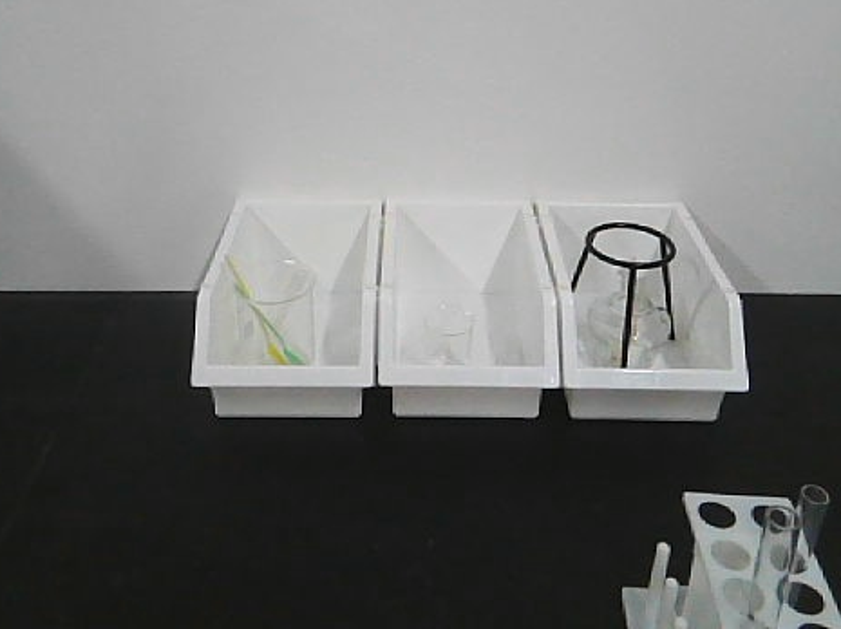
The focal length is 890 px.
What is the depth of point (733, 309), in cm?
77.1
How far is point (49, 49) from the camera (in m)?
0.881
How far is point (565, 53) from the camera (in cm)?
87.0
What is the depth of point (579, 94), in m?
0.888
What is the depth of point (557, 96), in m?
0.889
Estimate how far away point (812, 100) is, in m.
0.902
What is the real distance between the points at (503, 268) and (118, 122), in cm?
42.8
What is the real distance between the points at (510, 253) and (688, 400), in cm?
24.3
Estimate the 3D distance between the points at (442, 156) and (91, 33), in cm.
36.8
